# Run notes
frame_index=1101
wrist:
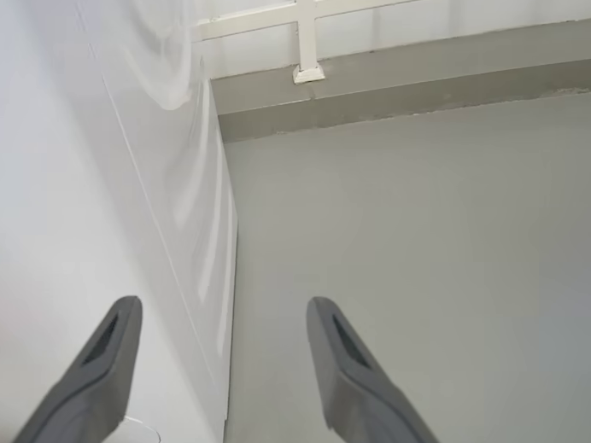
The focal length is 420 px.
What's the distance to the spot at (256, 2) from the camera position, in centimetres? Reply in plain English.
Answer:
In this image, the depth of the spot at (256, 2) is roughly 92.1 cm.
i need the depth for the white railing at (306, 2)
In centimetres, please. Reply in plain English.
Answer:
From the lens, the white railing at (306, 2) is about 88.2 cm away.
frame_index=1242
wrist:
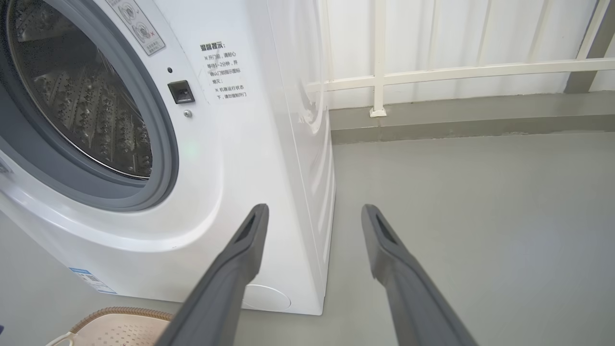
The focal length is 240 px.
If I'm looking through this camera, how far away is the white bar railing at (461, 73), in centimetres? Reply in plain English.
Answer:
From where the picture was taken, the white bar railing at (461, 73) is about 85.4 cm away.
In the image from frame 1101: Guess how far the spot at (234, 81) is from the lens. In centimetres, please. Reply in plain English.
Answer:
The spot at (234, 81) sits 101.5 cm from the camera.
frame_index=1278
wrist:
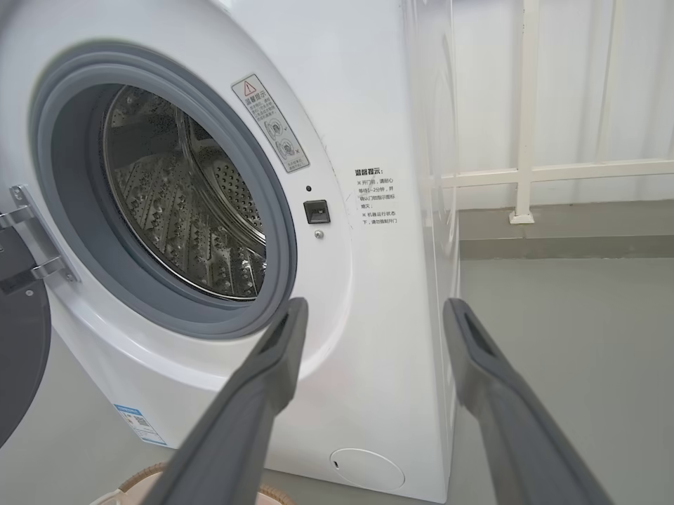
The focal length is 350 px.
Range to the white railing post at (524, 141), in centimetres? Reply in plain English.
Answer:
The white railing post at (524, 141) lies at roughly 90.5 cm from the camera.
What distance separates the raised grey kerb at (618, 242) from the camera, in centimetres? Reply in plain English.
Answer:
The picture puts the raised grey kerb at (618, 242) at a depth of 84.4 cm.
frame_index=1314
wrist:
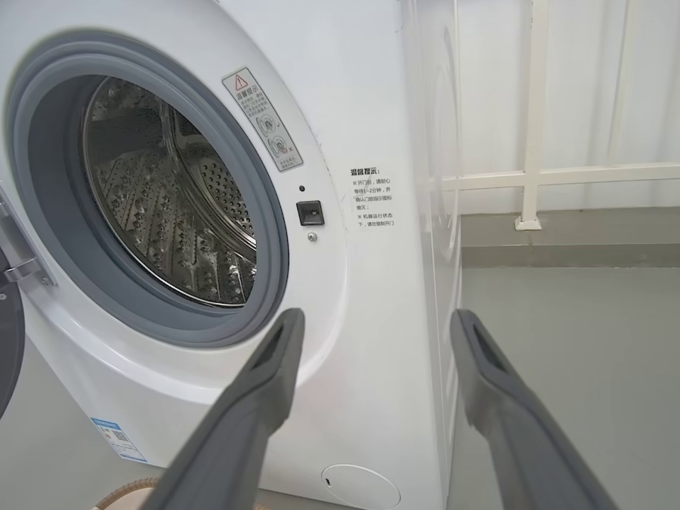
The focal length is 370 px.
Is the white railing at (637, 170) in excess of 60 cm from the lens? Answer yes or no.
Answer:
Yes
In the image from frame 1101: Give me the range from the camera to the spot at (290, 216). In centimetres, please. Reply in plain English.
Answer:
Looking through the camera, the spot at (290, 216) is about 72.7 cm away.
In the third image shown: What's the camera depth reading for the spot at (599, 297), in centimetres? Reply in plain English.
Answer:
The distance from the camera to the spot at (599, 297) comes out to 75.5 cm.
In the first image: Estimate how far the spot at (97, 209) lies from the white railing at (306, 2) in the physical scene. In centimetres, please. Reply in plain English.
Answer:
A straight line from the white railing at (306, 2) to the spot at (97, 209) would be 81.8 cm long.
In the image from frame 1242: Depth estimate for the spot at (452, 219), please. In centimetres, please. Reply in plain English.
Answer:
The depth of the spot at (452, 219) is 59.0 cm.
